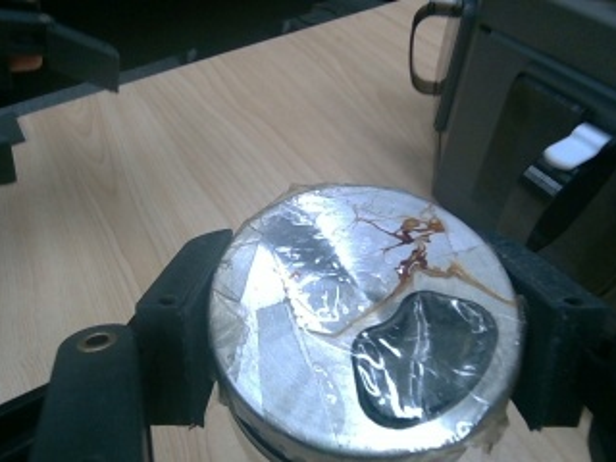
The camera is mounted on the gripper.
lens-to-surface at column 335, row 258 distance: 7.7 centimetres
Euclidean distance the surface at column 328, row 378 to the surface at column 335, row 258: 2.2 centimetres
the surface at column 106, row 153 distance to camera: 35.9 centimetres
